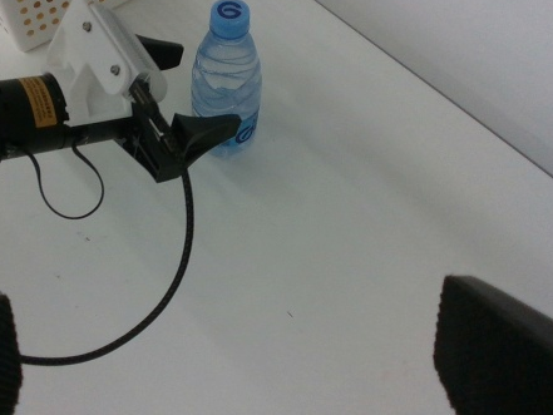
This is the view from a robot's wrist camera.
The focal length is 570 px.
Query: What is the Euclidean distance from the gripper fingertips to the bottle? Answer in a sentence.
Result: Distance from the claw tips to the bottle is estimated at 390 mm.
